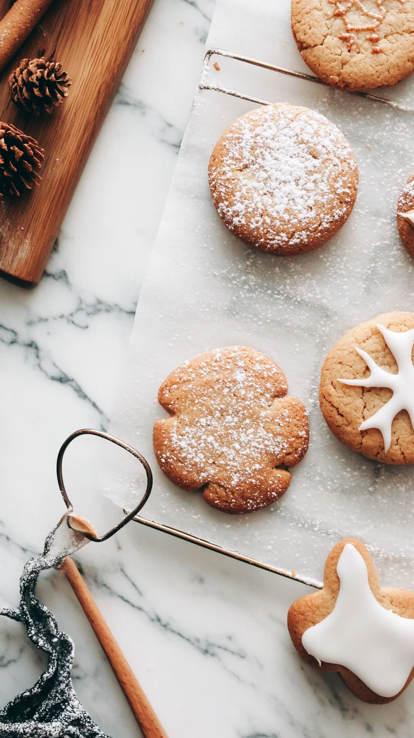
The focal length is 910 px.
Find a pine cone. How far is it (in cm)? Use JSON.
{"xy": [39, 85], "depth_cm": 38.9}
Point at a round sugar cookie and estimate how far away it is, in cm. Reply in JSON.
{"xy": [230, 429], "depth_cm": 39.2}
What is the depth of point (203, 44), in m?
0.415
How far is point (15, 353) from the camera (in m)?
0.416
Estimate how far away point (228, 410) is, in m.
0.392
